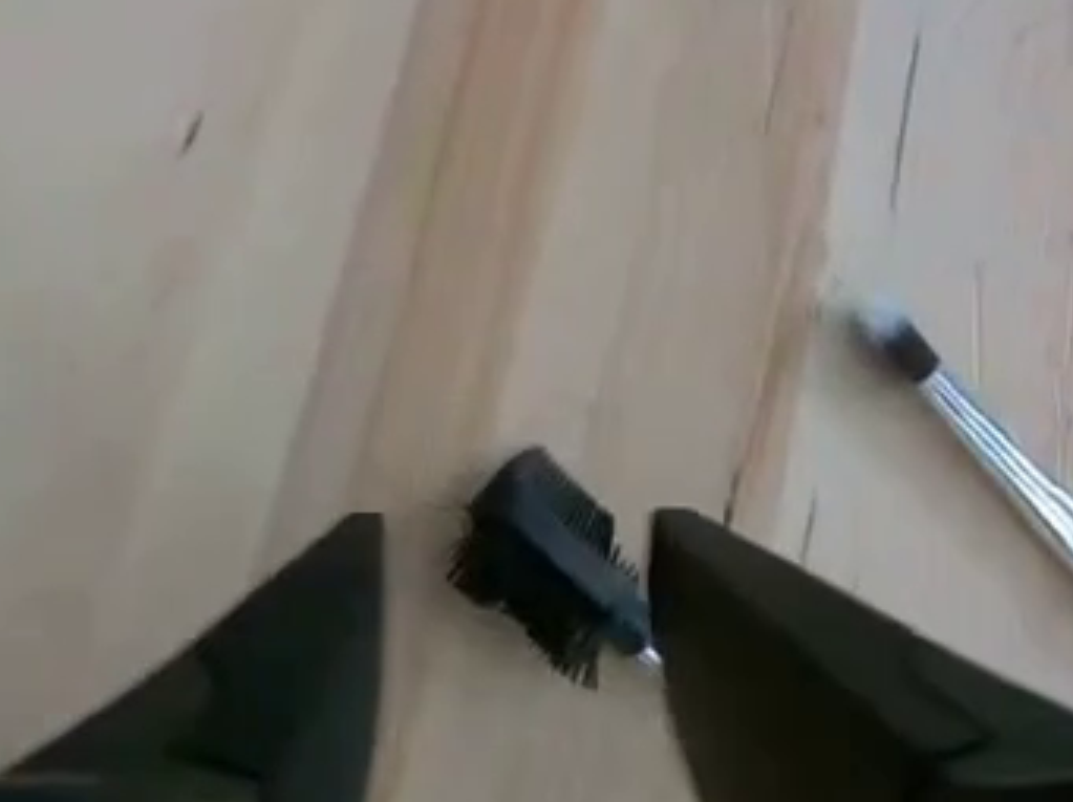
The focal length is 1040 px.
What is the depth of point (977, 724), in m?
0.065
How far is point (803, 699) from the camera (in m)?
0.078
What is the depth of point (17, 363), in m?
0.139
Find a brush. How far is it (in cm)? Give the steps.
Position in the image: (542, 570)
Edge pixels: (478, 495), (642, 659)
Size in the image = sqrt((642 - 478)**2 + (659 - 495)**2) = 232 px
True size ~ 3.1 cm
Distance = focal length * true size / size in the image = 1040 * 3.1 / 232 = 13.9 cm
